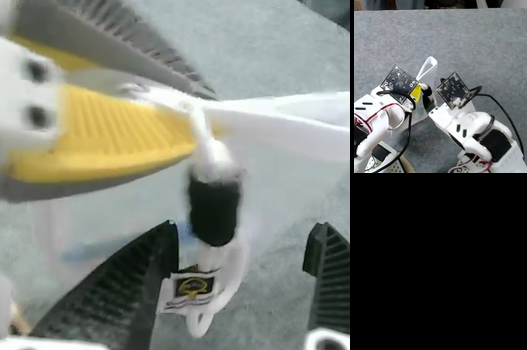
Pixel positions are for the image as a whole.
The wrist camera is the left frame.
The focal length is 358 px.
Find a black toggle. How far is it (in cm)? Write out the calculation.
Location: (210, 205)
Opposite edges: (191, 207), (237, 213)
Size in the image = √((237 - 191)² + (213 - 207)²) = 46 px
Actual size ≈ 1.6 cm
Distance = focal length × actual size / size in the image = 358 × 1.6 / 46 = 12.5 cm
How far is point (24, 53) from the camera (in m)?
0.075
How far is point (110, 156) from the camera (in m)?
0.090
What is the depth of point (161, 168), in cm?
10.7
